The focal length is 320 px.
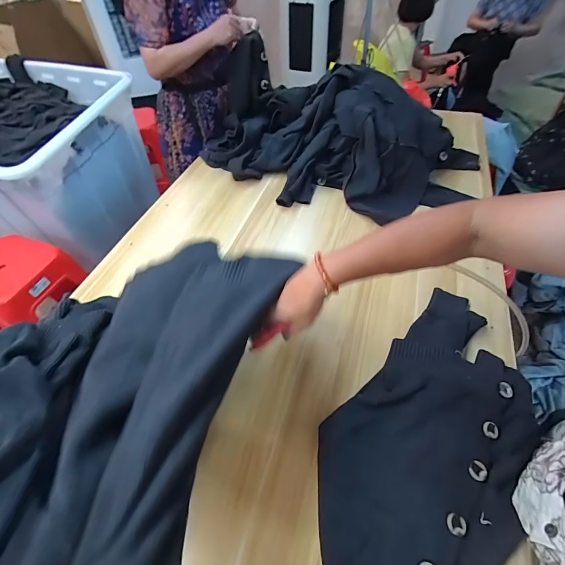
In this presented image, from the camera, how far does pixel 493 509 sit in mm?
466

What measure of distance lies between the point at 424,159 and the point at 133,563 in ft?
3.596

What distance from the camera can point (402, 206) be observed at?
3.123 ft

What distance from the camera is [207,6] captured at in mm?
981

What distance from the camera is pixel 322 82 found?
1.013 m

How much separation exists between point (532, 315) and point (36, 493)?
5.921 feet

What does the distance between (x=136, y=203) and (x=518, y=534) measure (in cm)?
175.7

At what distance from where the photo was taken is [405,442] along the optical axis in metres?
0.512

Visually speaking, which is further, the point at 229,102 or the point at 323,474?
the point at 229,102

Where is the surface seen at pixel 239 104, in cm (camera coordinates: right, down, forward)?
(-15.9, -66.3, 118.3)

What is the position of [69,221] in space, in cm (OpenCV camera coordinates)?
(-85.2, -24.5, 127.1)

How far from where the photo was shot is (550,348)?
134.8 cm

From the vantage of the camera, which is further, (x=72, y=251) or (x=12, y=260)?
(x=72, y=251)

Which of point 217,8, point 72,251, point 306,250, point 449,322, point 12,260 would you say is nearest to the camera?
point 449,322

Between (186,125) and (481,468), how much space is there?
1276 mm

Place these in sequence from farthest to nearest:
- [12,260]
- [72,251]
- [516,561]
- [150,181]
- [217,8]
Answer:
[150,181] → [72,251] → [12,260] → [217,8] → [516,561]

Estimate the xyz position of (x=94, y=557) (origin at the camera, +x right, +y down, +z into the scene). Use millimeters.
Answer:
(-156, 229, 264)

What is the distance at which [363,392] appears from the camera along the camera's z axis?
58.0 cm

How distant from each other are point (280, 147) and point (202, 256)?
2.085 feet

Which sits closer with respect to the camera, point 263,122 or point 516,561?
point 516,561

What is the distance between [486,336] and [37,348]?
836 millimetres

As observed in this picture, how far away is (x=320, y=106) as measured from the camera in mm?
1012

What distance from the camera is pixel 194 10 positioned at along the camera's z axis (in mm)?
953
